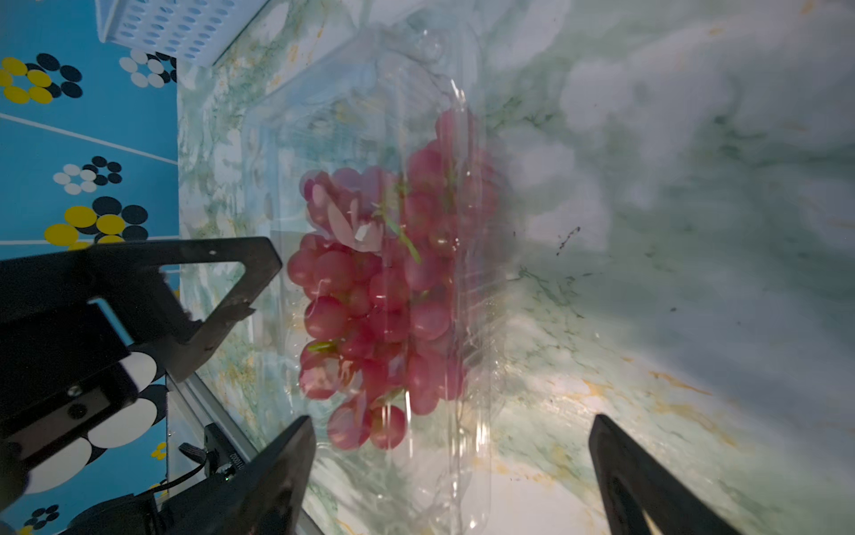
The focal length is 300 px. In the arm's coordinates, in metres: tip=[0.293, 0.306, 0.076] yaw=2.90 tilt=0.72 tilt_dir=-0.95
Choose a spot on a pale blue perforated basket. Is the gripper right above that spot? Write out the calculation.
Pale blue perforated basket: at (175, 26)
Going straight down, the gripper lands at: (518, 368)
Gap right in the picture ≈ -0.312 m
Gap up in the picture ≈ 0.247 m
Picture right, in the arm's axes = (cos(yaw), sin(yaw)) = (cos(2.90), sin(2.90)) = (-0.971, 0.239)
Picture up, in the arm's axes = (-sin(yaw), cos(yaw)) = (-0.239, -0.971)
Move = gap right × picture right + gap up × picture up = -0.312 × (-0.971, 0.239) + 0.247 × (-0.239, -0.971) = (0.244, -0.314) m
Goal = tip + move = (0.293, 0.306) + (0.244, -0.314) = (0.537, -0.008) m
Distance to move = √(0.244² + (-0.314)²) = 0.398 m
Lined up (within 0.02 m)? 0.398 ≥ 0.02, so no
